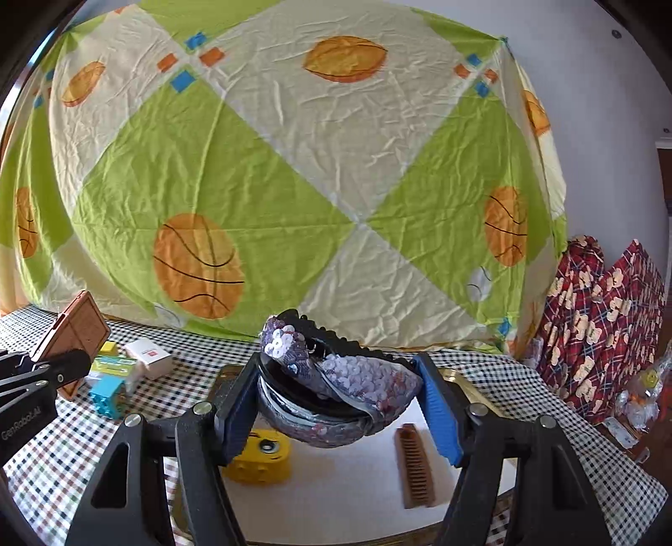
From the viewpoint of this shot, is the spot at pixel [452, 219] under 300 millimetres away?
A) No
B) Yes
A

From the viewpoint of this shot, is the spot at pixel [364, 397] under 100 millimetres away?
A) No
B) Yes
B

From the viewpoint of this shot, is the spot at pixel [490, 148] under 800 millimetres away?
A) No
B) Yes
B

From the viewpoint of this shot, is the spot at pixel [160, 185] under 500 millimetres away?
A) No
B) Yes
B

From the viewpoint of this shot, is the spot at pixel [308, 389] under 200 millimetres away?
A) Yes
B) No
A

From the viewpoint of this shot, is the spot at pixel [492, 377] under 600 millimetres away?
A) No
B) Yes
B

